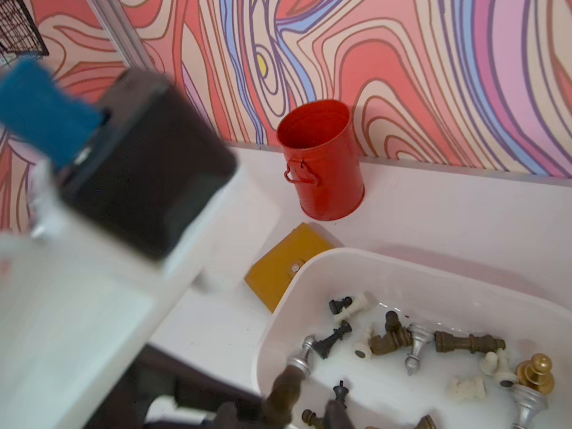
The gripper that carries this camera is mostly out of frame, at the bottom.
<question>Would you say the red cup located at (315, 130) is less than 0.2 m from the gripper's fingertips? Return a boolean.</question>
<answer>false</answer>
